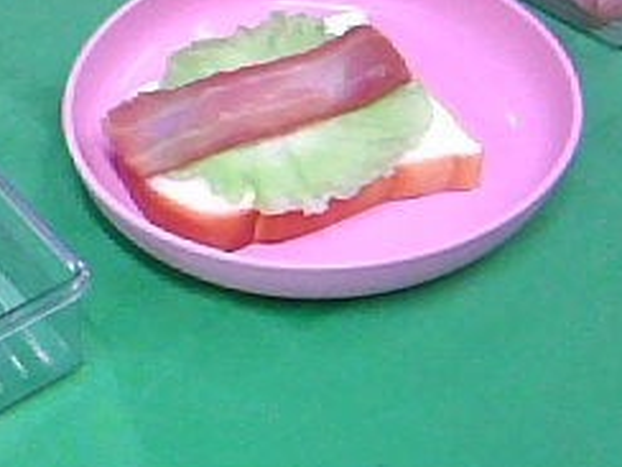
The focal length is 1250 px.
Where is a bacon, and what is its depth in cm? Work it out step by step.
Pixel: (169, 128)
Opposite edges: (113, 145), (397, 52)
Size in the image = √((397 − 113)² + (145 − 52)²) = 299 px
True size ≈ 12.6 cm
Depth = focal length × true size ÷ size in the image = 1250 × 12.6 ÷ 299 = 52.7 cm
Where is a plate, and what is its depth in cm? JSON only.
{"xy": [475, 42], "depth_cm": 56.0}
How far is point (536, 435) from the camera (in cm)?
44.0
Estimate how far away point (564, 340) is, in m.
0.467
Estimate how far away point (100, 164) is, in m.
0.523
